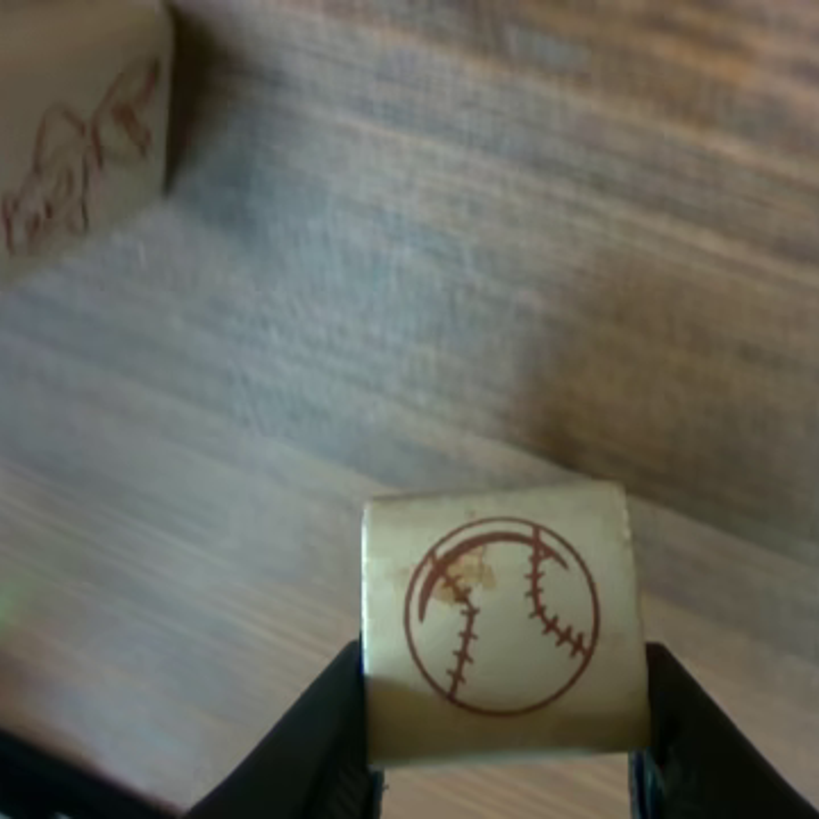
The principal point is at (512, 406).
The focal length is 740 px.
Estimate the camera-relative 3D coordinates of the circle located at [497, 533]. Units: m. Axes: x right, y down, z forward. (-0.002, 0.014, 0.085)
